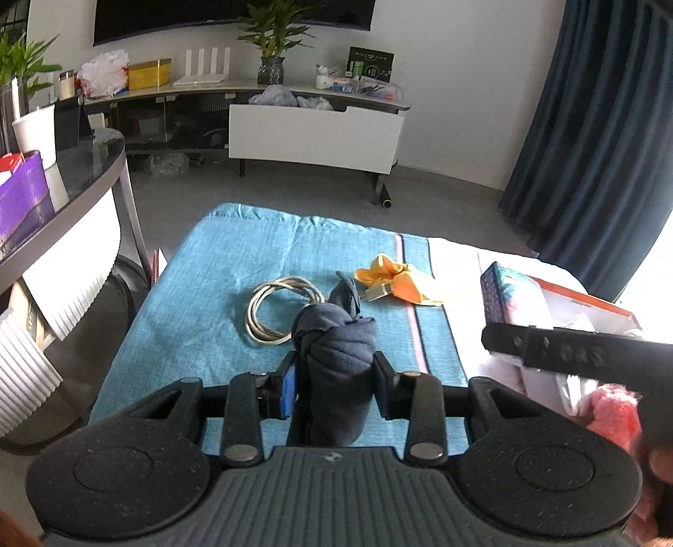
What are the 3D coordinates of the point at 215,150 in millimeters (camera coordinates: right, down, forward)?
(-461, -529, 1061)

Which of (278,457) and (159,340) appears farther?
(159,340)

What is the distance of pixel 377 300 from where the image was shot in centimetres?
29.1

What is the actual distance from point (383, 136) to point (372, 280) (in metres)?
0.844

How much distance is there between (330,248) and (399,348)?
139 mm

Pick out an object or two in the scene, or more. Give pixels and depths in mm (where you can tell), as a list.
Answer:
- coiled grey cable (274,312)
- teal towel (202,295): 263 mm
- orange cloth (400,280): 283 mm

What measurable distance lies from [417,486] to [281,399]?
5.5 cm

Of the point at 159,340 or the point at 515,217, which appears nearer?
the point at 159,340

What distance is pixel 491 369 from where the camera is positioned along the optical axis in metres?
0.242

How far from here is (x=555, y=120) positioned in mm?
987

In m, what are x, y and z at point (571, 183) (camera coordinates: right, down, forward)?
(0.917, -0.408, 0.917)

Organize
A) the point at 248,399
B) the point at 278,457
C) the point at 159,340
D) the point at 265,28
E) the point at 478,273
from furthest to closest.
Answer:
the point at 265,28, the point at 478,273, the point at 159,340, the point at 248,399, the point at 278,457

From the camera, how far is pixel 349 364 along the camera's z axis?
119mm

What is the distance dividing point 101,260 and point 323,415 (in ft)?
1.664

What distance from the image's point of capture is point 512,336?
0.482 feet

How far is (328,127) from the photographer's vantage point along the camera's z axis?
3.061ft

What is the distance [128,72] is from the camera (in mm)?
875

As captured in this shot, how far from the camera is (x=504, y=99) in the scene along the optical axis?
1142 mm
